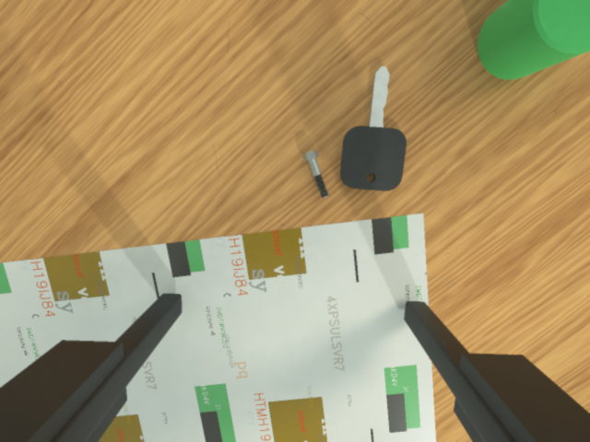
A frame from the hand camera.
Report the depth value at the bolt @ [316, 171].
5.6 in
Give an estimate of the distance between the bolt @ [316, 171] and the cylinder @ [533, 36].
3.5 in
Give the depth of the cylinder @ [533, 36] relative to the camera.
4.2 in
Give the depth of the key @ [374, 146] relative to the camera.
5.6 in
